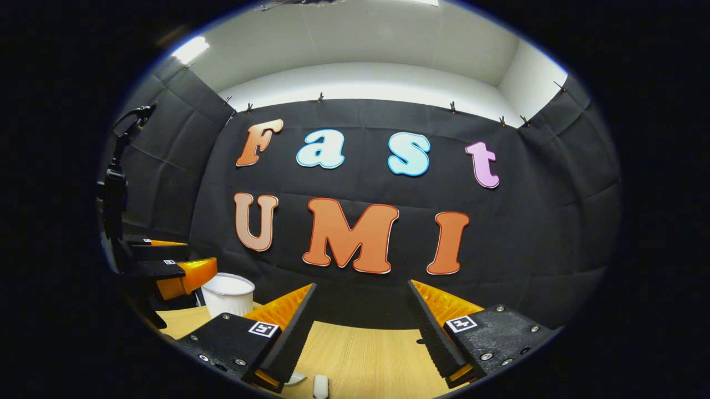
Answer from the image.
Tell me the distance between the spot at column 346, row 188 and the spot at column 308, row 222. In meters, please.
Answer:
0.163m or so.
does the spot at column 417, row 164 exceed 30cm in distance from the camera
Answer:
yes
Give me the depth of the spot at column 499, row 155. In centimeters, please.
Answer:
Maybe 48.7cm.
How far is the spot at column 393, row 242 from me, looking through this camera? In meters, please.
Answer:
It's roughly 0.486m from the lens.
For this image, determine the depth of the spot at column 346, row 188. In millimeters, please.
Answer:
It's about 520mm away.
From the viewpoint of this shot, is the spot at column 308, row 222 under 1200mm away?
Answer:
yes
